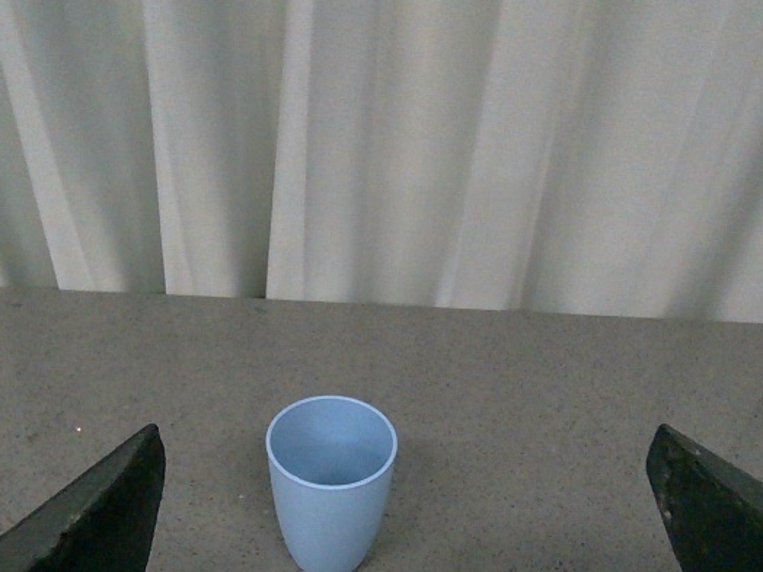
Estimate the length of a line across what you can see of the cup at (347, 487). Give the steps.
Real size: about 6.6 cm
Opposite edges: (273, 487), (388, 487)
Size in pixels = 388 - 273 = 115 px
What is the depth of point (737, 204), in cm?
61.6
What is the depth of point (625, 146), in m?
0.567
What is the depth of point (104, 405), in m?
0.520
